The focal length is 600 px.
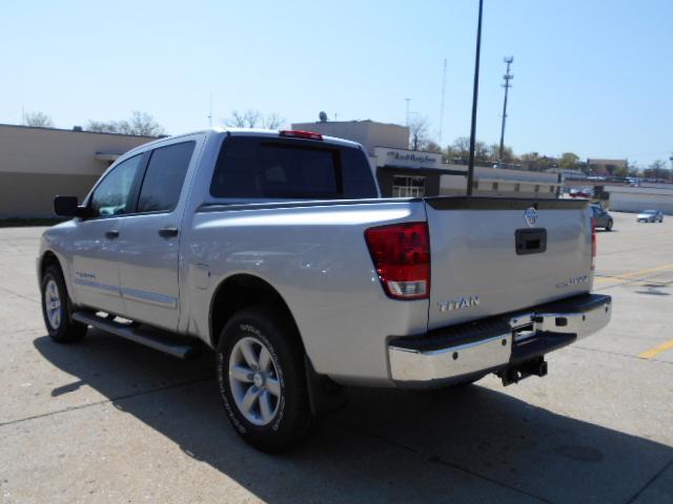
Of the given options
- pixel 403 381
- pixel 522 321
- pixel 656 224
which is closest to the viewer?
pixel 403 381

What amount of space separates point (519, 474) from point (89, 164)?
37905 mm

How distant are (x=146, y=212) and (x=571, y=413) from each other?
365 centimetres

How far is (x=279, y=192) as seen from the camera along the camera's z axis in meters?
4.74

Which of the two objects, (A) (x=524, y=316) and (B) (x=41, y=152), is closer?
(A) (x=524, y=316)

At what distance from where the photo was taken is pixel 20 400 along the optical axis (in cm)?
459

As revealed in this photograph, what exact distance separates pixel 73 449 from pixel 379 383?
204 cm

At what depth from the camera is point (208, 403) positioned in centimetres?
461

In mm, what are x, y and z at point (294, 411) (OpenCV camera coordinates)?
(-237, 908, 3424)

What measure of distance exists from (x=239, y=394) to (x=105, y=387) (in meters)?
1.64

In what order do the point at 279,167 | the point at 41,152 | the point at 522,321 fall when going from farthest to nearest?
1. the point at 41,152
2. the point at 279,167
3. the point at 522,321

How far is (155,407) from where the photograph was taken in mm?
4484

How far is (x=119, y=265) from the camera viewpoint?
196 inches

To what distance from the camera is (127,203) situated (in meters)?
5.21

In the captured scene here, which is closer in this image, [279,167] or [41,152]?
[279,167]

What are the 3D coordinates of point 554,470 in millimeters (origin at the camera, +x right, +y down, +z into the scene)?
(1288, 1294, 3545)

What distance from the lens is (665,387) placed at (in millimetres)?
5086

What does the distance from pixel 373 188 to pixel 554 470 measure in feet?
9.38

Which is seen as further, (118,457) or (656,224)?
(656,224)

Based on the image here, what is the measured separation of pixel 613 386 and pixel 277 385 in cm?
314

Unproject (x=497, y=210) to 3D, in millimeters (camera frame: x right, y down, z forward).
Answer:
(917, -236, 3412)

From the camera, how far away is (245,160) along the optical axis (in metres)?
4.57

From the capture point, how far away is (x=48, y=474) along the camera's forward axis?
3439mm
